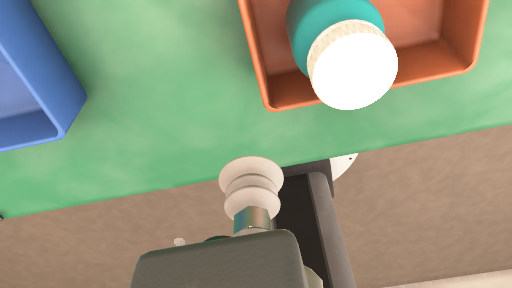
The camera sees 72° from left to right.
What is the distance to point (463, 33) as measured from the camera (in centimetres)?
16.2

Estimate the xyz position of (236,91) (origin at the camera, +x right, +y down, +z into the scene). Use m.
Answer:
(-0.012, -0.031, 0.209)

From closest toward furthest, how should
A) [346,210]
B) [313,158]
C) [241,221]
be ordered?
[241,221]
[313,158]
[346,210]

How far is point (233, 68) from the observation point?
19.9cm

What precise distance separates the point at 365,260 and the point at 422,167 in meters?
0.634

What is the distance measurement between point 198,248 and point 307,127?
17.0 cm

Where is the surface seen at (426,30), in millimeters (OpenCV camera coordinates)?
(90, -60, 185)

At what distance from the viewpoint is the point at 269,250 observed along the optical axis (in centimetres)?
6.2

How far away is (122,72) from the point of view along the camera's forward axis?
0.649 ft

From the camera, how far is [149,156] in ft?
0.781

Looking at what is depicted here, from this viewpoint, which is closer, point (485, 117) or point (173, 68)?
point (173, 68)

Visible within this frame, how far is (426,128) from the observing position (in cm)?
23.2

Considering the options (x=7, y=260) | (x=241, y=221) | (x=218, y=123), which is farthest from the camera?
(x=7, y=260)

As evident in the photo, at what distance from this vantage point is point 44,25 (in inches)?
6.96

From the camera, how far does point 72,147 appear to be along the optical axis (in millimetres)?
231

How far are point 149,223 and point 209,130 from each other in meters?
1.385

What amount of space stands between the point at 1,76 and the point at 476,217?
180.2cm

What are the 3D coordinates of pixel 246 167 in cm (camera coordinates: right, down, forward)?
(-0.3, 0.8, 12.6)

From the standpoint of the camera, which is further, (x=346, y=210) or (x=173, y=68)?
(x=346, y=210)

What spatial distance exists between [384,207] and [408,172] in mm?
209

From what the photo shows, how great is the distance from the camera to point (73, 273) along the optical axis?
1717 mm

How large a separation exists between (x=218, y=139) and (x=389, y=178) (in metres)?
1.282
